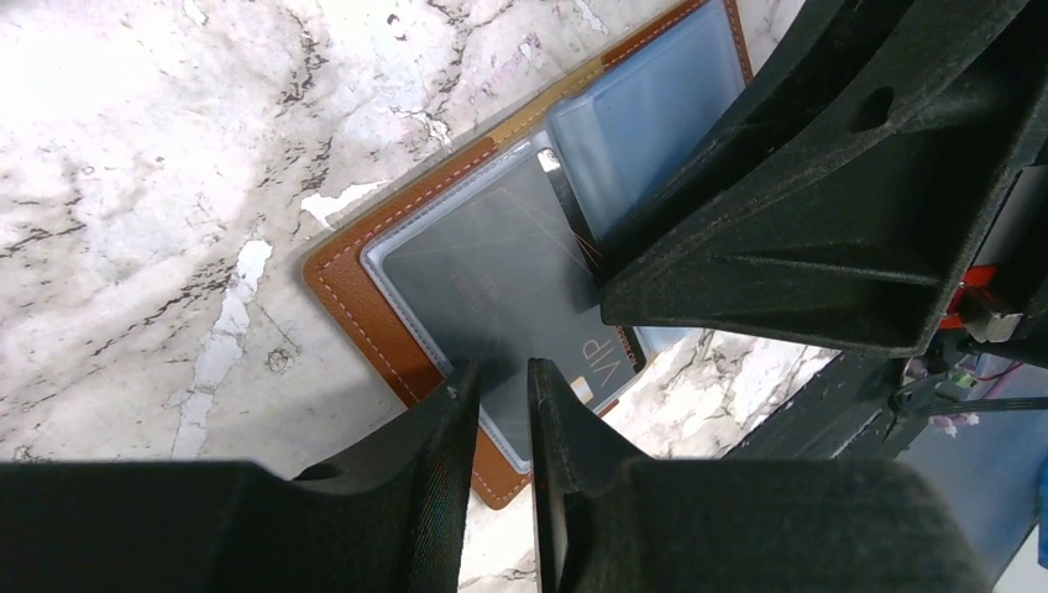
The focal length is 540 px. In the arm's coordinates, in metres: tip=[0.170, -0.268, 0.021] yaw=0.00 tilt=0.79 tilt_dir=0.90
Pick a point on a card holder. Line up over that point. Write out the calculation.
Card holder: pixel (598, 95)
Going straight down, the gripper lands at: (489, 360)
Gap right in the image ~ 0.033 m
Gap up in the image ~ 0.073 m
Image right, in the arm's axes = (cos(yaw), sin(yaw)) = (cos(0.00), sin(0.00)) = (1.000, 0.000)
Image up, in the arm's axes = (-sin(yaw), cos(yaw)) = (0.000, 1.000)
Move = gap right * image right + gap up * image up = 0.033 * (1.000, 0.000) + 0.073 * (0.000, 1.000) = (0.033, 0.073) m
New position = tip + move = (0.170, -0.268) + (0.033, 0.073) = (0.203, -0.195) m
Distance to move = sqrt(0.033**2 + 0.073**2) = 0.080 m
Lined up before the move (within 0.02 m)? 0.080 >= 0.02, so no
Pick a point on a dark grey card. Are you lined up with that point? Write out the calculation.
Dark grey card: pixel (490, 277)
Going straight down, the gripper lands at: (489, 360)
Gap right in the image ~ 0.001 m
Gap up in the image ~ 0.025 m
Image right, in the arm's axes = (cos(yaw), sin(yaw)) = (cos(0.00), sin(0.00)) = (1.000, 0.000)
Image up, in the arm's axes = (-sin(yaw), cos(yaw)) = (0.000, 1.000)
Move = gap right * image right + gap up * image up = 0.001 * (1.000, 0.000) + 0.025 * (0.000, 1.000) = (0.001, 0.025) m
New position = tip + move = (0.170, -0.268) + (0.001, 0.025) = (0.171, -0.243) m
Distance to move = sqrt(0.001**2 + 0.025**2) = 0.025 m
Lined up (within 0.02 m)? 0.025 >= 0.02, so no
